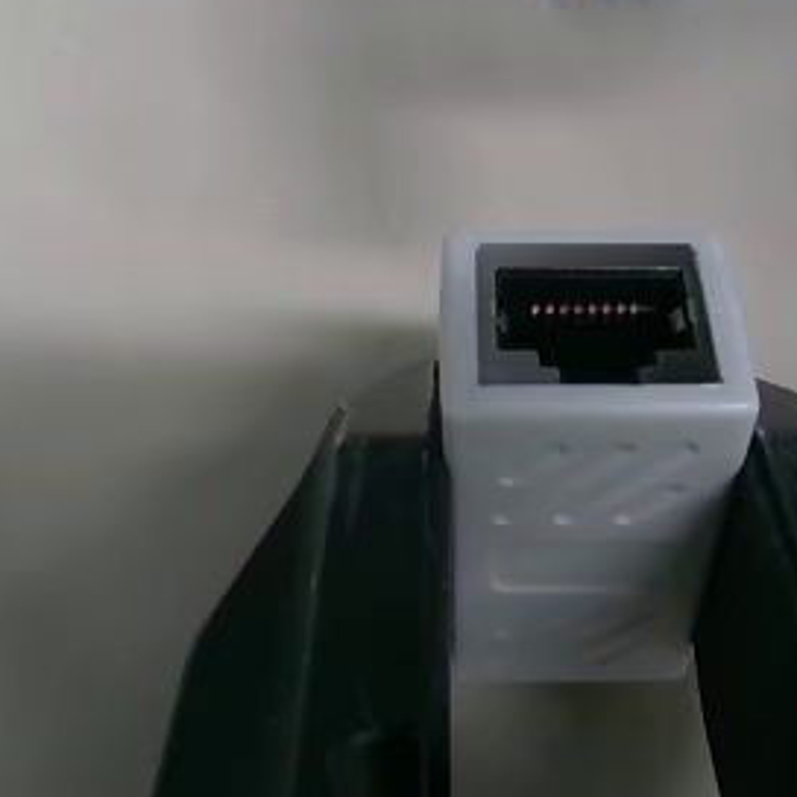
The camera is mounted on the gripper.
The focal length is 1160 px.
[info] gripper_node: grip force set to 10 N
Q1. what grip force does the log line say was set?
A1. 10 N

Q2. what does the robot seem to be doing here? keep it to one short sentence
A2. it seems to be holding a small network connector between its gripper fingers.

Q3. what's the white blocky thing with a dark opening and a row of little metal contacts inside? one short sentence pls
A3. it looks like a white ethernet coupler with an rj45 socket.

Q4. Let's figure out how wide the white coupler at (x=587, y=443) is. Report lengths in mm.
A4. 20 millimeters

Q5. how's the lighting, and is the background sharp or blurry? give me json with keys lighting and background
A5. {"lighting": "dim", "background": "blurry"}

